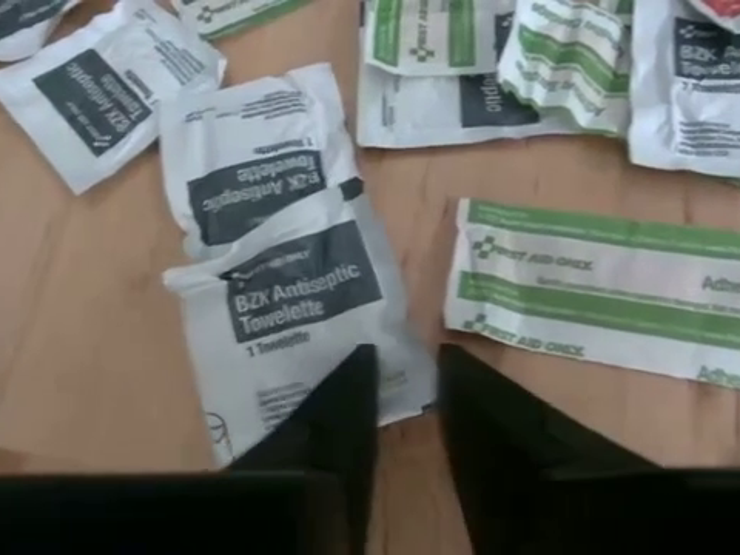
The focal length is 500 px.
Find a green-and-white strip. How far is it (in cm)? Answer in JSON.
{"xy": [692, 302], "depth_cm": 10.8}
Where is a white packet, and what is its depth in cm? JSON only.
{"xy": [296, 299], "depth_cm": 11.6}
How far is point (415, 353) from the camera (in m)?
0.11
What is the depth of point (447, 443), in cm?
9.4
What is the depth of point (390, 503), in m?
0.10
